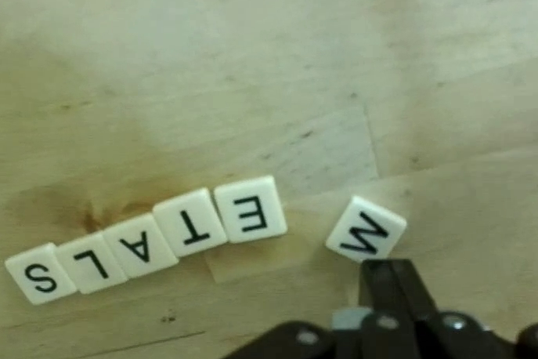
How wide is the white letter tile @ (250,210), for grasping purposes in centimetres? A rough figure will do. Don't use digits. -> two centimetres
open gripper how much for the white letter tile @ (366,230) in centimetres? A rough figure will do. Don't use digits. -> two centimetres
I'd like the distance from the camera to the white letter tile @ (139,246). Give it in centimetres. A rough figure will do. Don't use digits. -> eighteen centimetres
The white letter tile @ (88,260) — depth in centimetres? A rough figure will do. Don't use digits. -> nineteen centimetres
